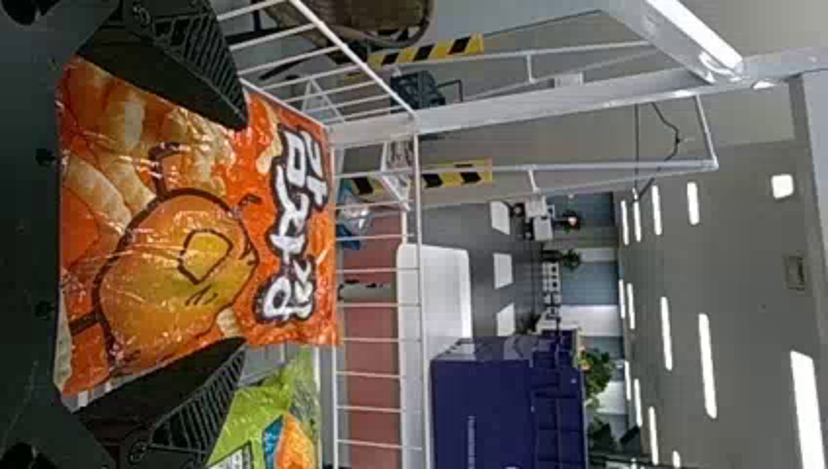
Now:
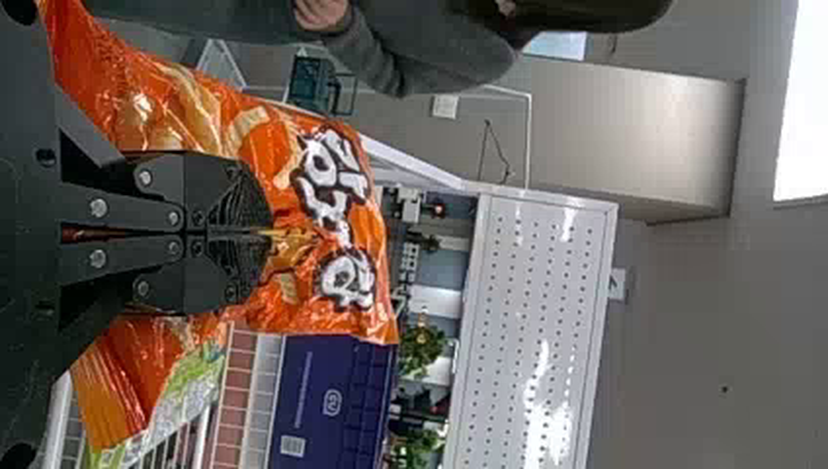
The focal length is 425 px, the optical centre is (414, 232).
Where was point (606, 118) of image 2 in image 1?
[806, 34]
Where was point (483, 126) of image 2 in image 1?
hidden
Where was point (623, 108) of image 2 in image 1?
out of view
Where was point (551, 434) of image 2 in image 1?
out of view
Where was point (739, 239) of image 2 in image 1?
out of view
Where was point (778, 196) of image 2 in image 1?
out of view
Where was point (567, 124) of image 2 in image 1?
hidden
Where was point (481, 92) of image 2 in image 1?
[611, 58]
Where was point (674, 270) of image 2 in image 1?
out of view
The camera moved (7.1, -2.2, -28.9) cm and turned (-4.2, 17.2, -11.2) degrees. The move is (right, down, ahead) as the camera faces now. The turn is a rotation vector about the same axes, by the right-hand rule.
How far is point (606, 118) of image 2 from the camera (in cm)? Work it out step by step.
Same point in image 1: (806, 34)
Lens distortion: small
With the camera's turn undone = (806, 34) rotated by (4.2, -17.2, 11.2) degrees = (650, 95)
Parallax in x = 650 - 606 = 44 px
Pixels from centre = 650 - 414 = 236 px
Depth = (focal length × move right - pixels from centre × move ahead) / parallax = (425 × 7.1 - 236 × (-28.9)) / 44 = (3017.5 - (-6820.4)) / 44 = 9837.9 / 44 = 223.6 cm
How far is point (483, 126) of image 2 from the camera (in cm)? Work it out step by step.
Same point in image 1: hidden, so can't triangulate
Depth ≈ 221.7 cm
